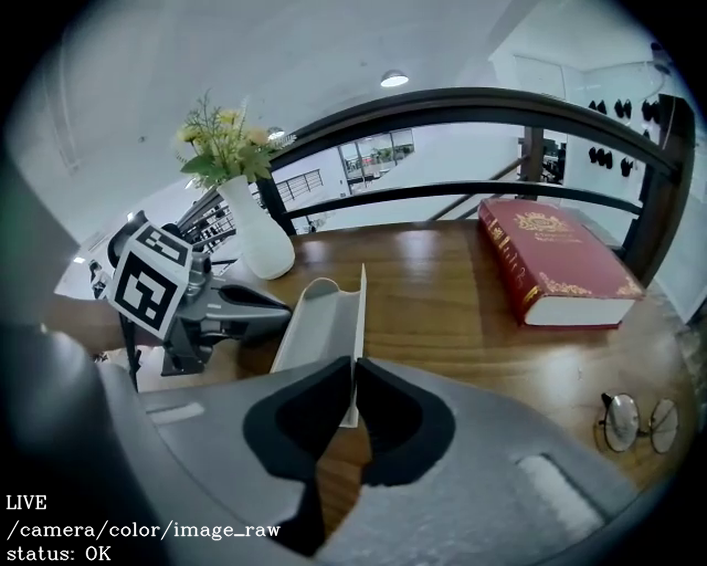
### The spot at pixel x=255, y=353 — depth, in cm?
19.1 cm

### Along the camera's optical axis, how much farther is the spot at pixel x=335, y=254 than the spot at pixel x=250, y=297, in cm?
14.0 cm

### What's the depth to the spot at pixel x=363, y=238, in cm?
36.3 cm

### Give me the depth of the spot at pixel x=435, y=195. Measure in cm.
38.4 cm

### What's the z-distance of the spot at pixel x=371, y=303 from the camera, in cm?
21.4 cm

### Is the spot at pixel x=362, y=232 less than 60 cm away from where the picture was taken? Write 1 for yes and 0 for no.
1

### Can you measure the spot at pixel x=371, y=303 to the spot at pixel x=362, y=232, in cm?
22.2 cm

